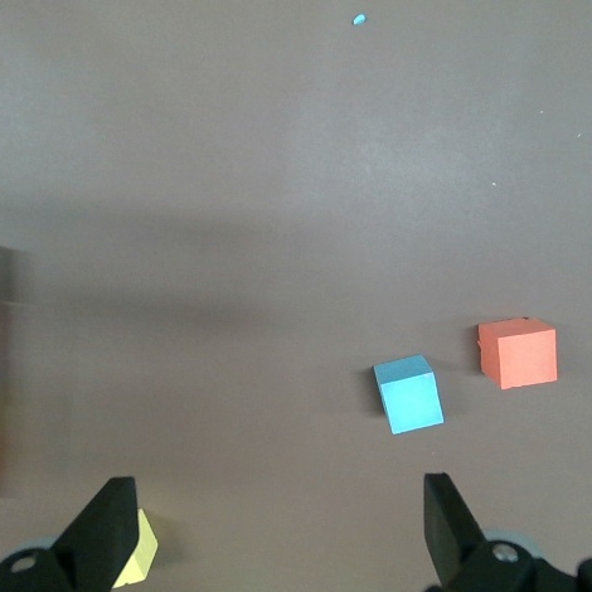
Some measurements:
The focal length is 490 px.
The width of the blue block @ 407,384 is 2.3 inches.
